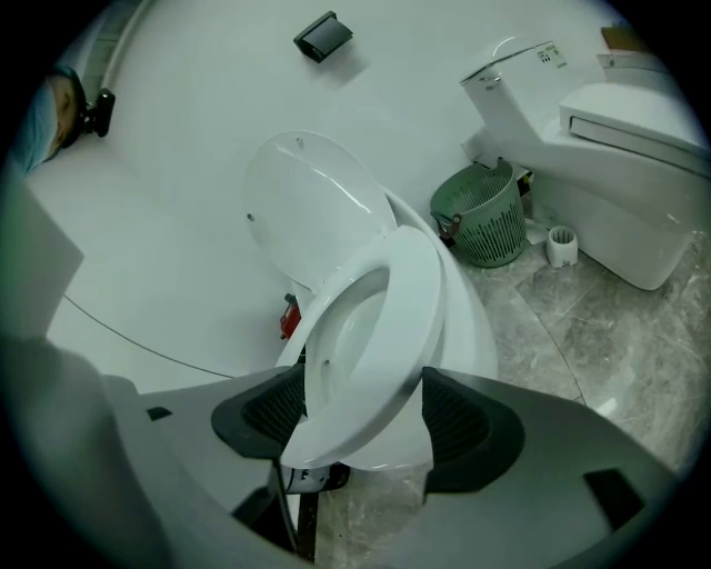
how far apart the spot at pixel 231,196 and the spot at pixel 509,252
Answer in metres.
1.24 m
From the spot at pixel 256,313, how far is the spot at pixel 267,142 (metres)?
0.81 m
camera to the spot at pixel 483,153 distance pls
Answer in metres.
0.50 m
